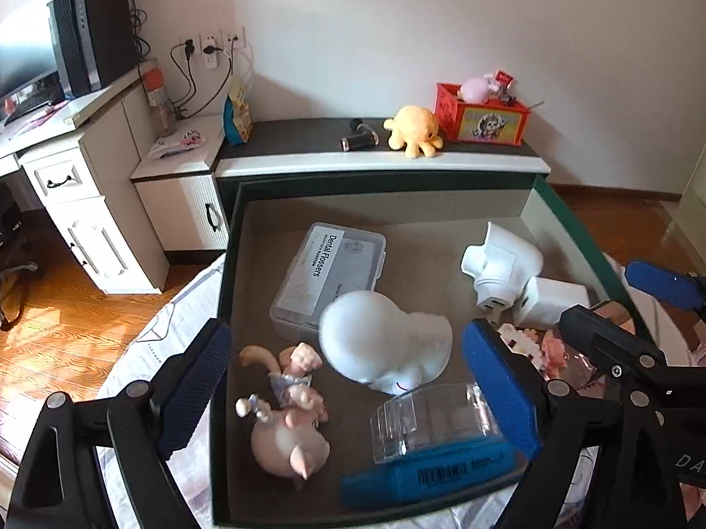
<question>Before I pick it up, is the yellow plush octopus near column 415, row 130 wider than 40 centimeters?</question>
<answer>no</answer>
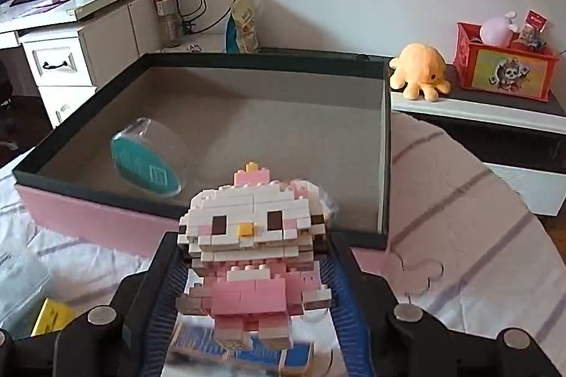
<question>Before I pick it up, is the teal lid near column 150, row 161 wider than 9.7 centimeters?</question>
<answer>no</answer>
